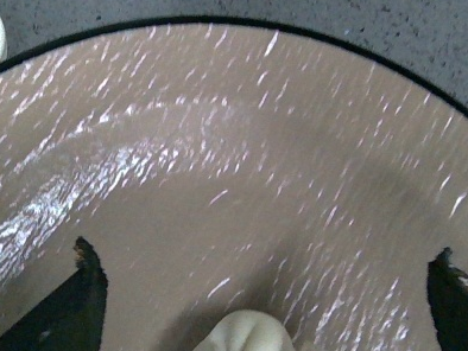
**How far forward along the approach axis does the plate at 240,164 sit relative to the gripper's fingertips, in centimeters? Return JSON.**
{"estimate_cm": 5.8}

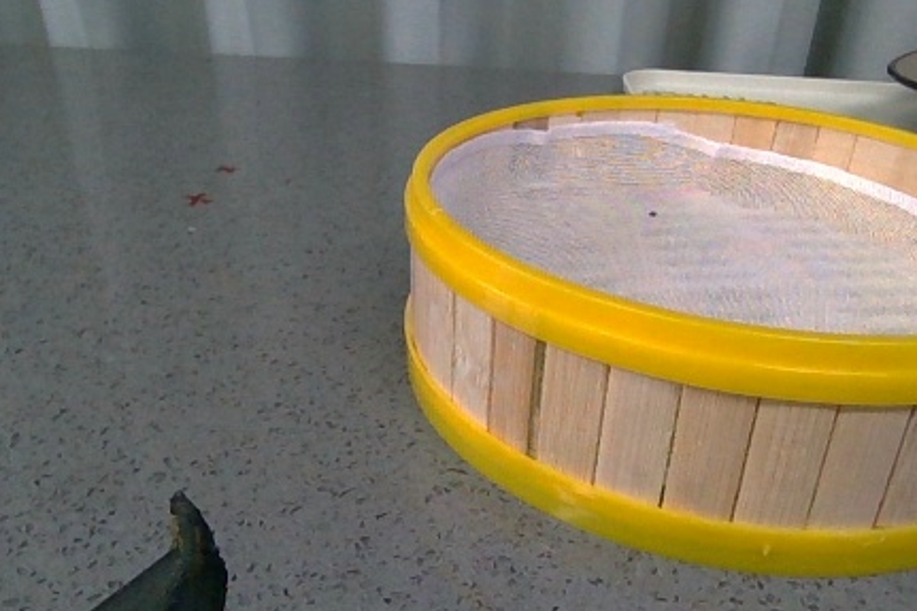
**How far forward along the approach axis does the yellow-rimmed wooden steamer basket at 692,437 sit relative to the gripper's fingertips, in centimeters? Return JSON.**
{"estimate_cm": 8.5}

